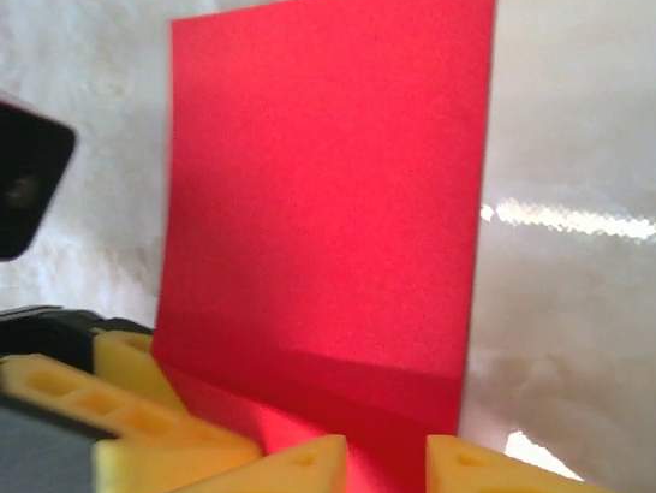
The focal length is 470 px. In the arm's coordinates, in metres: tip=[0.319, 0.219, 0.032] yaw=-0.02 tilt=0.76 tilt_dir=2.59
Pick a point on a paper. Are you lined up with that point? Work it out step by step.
Paper: at (324, 202)
Where the gripper would land if lowered vertically: (444, 424)
Error right in the image ≈ -0.036 m
Error up in the image ≈ 0.052 m
Image right, in the arm's axes = (cos(yaw), sin(yaw)) = (cos(-0.02), sin(-0.02)) = (1.000, -0.020)
Image up, in the arm's axes = (-sin(yaw), cos(yaw)) = (0.020, 1.000)
Move = error right × image right + error up × image up = -0.036 × (1.000, -0.020) + 0.052 × (0.020, 1.000) = (-0.035, 0.053) m
New position = tip + move = (0.319, 0.219) + (-0.035, 0.053) = (0.284, 0.272) m
Distance to move = √((-0.035)² + 0.053²) = 0.064 m
Lined up (within 0.02 m)? 0.064 ≥ 0.02, so no
